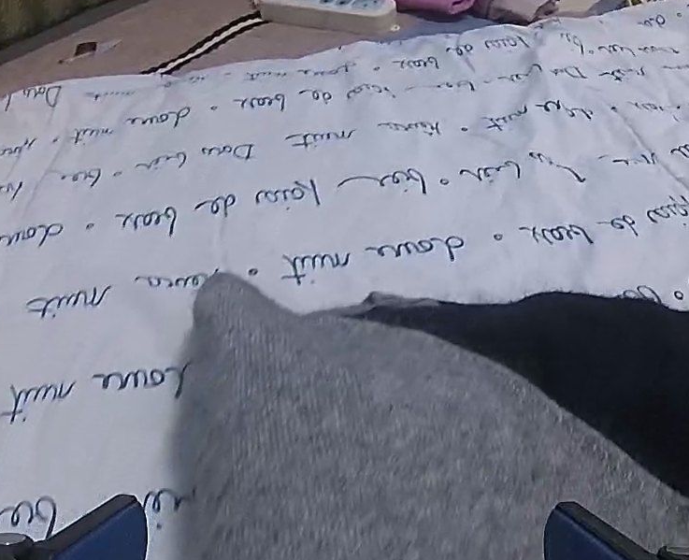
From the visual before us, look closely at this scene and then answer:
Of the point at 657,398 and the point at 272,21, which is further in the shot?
the point at 272,21

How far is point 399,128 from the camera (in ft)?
1.510

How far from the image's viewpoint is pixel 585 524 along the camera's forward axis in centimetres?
11.7

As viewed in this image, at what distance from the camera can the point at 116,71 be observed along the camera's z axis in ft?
2.549

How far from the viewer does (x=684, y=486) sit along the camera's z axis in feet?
0.628

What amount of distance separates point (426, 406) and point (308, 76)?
399mm

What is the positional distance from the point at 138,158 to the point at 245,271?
0.532 feet

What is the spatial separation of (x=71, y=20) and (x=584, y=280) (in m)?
0.918

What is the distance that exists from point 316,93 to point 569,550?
0.438 metres

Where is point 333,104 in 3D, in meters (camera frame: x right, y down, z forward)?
(-0.008, -0.127, 0.495)

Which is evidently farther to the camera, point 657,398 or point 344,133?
point 344,133

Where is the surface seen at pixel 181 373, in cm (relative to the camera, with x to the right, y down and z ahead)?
(-7.0, 3.9, 29.2)

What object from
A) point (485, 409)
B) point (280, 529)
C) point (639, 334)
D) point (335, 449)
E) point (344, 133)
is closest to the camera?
point (280, 529)

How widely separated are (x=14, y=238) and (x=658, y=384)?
13.81 inches

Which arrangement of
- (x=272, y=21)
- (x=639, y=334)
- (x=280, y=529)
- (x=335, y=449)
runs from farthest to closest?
(x=272, y=21) > (x=639, y=334) > (x=335, y=449) > (x=280, y=529)

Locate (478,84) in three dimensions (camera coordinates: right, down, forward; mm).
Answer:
(101, -150, 512)

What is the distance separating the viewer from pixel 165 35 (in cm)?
86.0

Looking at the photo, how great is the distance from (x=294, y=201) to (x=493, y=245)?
0.114m

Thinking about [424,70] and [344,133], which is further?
[424,70]

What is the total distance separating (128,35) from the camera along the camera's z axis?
889 millimetres

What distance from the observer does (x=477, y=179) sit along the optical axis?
40.6 centimetres

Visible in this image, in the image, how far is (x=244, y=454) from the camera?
193 mm

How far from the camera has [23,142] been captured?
0.489m
